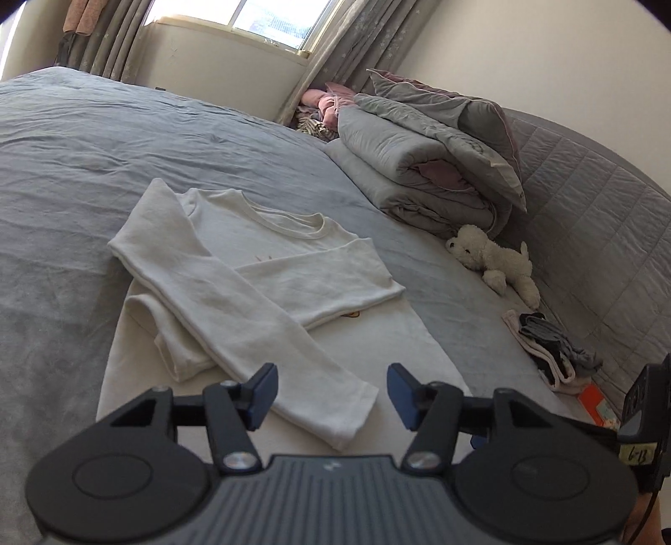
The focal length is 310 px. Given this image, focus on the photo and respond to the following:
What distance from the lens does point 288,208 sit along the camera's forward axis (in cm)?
51.3

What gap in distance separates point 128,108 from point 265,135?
0.492 metres

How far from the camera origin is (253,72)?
1850mm

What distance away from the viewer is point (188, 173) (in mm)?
457

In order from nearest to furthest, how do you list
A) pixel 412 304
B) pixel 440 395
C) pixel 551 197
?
pixel 440 395, pixel 412 304, pixel 551 197

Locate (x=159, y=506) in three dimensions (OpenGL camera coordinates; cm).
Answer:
(-3.2, -4.0, -4.2)

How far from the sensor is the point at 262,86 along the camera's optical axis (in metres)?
1.940

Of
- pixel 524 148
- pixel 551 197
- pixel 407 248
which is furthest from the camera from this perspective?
pixel 524 148

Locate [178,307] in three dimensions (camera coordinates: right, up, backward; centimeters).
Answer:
(-11.2, -0.9, -21.2)

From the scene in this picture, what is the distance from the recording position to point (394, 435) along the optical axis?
0.772ft

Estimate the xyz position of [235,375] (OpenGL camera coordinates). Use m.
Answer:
(-0.067, -0.056, -0.208)

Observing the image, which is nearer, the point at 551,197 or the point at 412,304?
the point at 412,304

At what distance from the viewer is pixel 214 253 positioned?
0.314 metres

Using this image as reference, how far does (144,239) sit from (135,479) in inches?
9.75

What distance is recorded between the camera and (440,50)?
5.287 ft

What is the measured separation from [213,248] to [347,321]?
0.541 ft

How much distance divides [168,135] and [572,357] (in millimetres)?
955

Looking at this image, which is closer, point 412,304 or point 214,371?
point 214,371

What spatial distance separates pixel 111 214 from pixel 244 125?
873 millimetres

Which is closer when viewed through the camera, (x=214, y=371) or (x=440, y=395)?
(x=440, y=395)

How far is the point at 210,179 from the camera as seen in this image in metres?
0.475

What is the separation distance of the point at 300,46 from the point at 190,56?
2.861 ft

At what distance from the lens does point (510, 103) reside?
1.131 m
